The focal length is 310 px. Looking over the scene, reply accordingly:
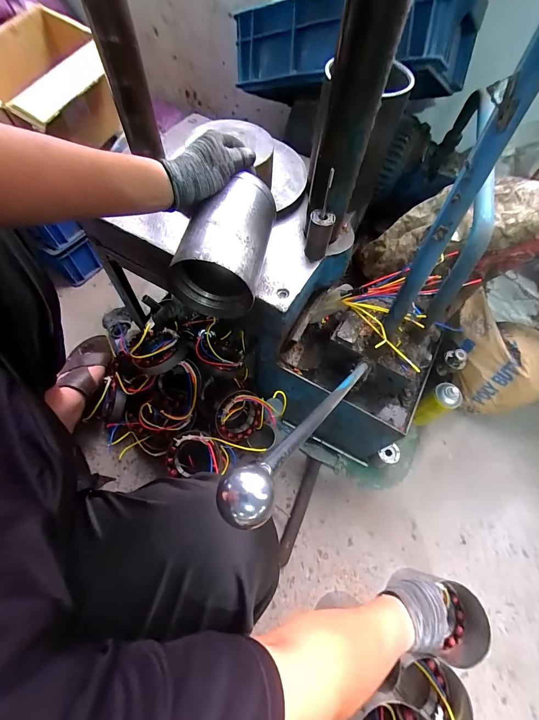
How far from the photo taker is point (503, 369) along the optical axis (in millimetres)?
771

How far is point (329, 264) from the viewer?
1.845 ft

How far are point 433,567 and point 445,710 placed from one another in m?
0.226

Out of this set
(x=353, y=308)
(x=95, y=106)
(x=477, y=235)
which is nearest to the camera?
(x=477, y=235)

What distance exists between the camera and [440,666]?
1.844ft

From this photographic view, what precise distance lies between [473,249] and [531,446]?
0.717m

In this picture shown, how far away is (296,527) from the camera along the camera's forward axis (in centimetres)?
72.7

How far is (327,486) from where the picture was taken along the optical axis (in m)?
0.787

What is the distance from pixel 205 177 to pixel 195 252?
0.372 ft

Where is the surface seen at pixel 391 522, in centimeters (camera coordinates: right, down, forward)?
(29.1, 38.8, 74.5)

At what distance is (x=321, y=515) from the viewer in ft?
2.467

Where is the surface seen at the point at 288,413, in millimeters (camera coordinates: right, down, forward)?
(50, 141, 822)

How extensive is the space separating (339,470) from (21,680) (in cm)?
72.8

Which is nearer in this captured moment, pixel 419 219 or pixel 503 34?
pixel 419 219

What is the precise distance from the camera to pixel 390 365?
55.3 centimetres

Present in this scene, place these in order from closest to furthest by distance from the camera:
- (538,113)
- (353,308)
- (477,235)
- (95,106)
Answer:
(477,235), (353,308), (538,113), (95,106)

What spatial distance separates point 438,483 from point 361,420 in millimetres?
367

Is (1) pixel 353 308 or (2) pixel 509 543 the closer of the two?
(1) pixel 353 308

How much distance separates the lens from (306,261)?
20.88 inches

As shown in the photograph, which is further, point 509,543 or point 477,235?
point 509,543

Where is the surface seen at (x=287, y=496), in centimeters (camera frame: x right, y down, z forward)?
(4.4, 33.2, 76.3)

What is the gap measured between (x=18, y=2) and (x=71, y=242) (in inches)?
26.80

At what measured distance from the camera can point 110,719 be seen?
0.575 ft
